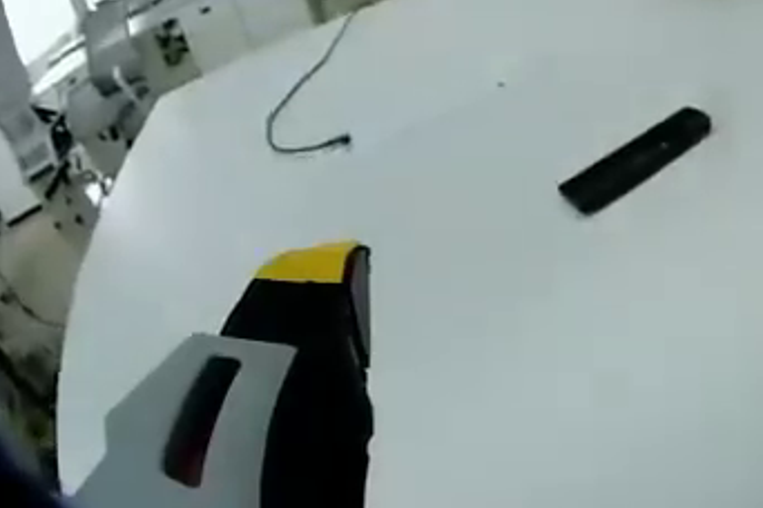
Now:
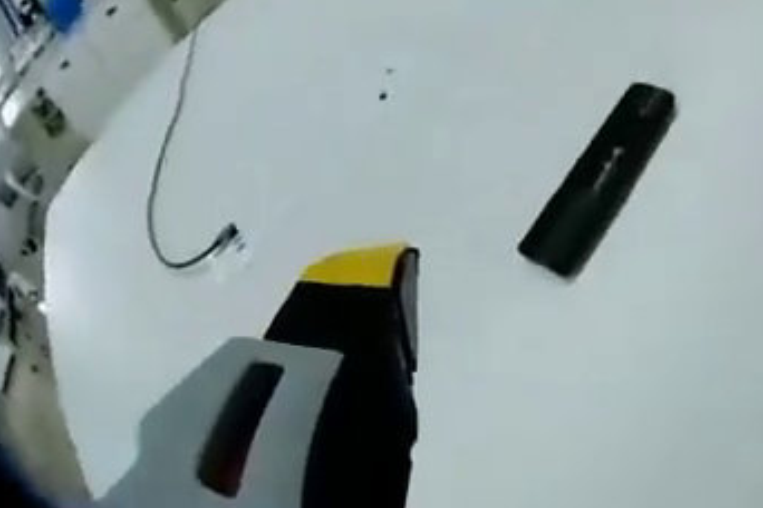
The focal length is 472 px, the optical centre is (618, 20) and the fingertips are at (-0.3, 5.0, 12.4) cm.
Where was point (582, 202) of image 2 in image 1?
[620, 169]
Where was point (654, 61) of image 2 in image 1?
[712, 98]
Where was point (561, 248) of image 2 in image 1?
[592, 194]
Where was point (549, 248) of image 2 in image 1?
[583, 193]
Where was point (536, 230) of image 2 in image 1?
[578, 178]
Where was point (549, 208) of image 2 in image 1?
[595, 167]
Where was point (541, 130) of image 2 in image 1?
[610, 125]
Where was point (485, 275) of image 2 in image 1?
[524, 206]
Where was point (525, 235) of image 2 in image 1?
[568, 179]
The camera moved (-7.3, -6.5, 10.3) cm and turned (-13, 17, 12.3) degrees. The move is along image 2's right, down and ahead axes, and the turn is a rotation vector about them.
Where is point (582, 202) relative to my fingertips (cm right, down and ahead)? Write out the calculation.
Match in image 1: (620, 169)
Lens distortion: small
Corrected for the turn = (620, 169) rotated by (13, -17, -12.3) degrees = (500, 72)
Shift in y = 72 − 202 = -130 px
Pixels from centre = 72 − 20 = 52 px
Depth = (focal length × move down − pixels from centre × move ahead) / shift = (472 × (-6.5) − 52 × 10.3) / (-130) = (-3068 − 535.6) / (-130) = -3603.6 / (-130) = 27.7 cm
Right of the camera ≈ -2.2 cm
Down from the camera ≈ 11.4 cm
From the fingertips = (right, down, depth) − fingertips = (-2.2, 11.4, 27.7) − (-0.3, 5.0, 12.4) = (-1.9, 6.4, 15.3) cm
Would closing now pinch that exact spot? no
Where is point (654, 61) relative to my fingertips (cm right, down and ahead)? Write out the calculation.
Match in image 1: (712, 98)
Lens distortion: small
Corrected for the turn = (712, 98) rotated by (13, -17, -12.3) degrees = (573, -17)
Shift in x = 573 − 654 = -81 px
Pixels from centre = 573 − 618 = -45 px
Depth = (focal length × move right − pixels from centre × move ahead) / shift = (472 × (-7.3) − (-45) × 10.3) / (-81) = (-3445.6 − (-463.5)) / (-81) = -2982.1 / (-81) = 36.8 cm
Right of the camera = (x − centre x) × depth / focal length = (654 − 618) × 36.8 / 472 = 2.8 cm
Down from the camera = (y − centre y) × depth / focal length = (61 − 20) × 36.8 / 472 = 3.2 cm
From the fingertips = (right, down, depth) − fingertips = (2.8, 3.2, 36.8) − (-0.3, 5.0, 12.4) = (3.1, -1.8, 24.4) cm
Would closing now pinch that exact spot? no
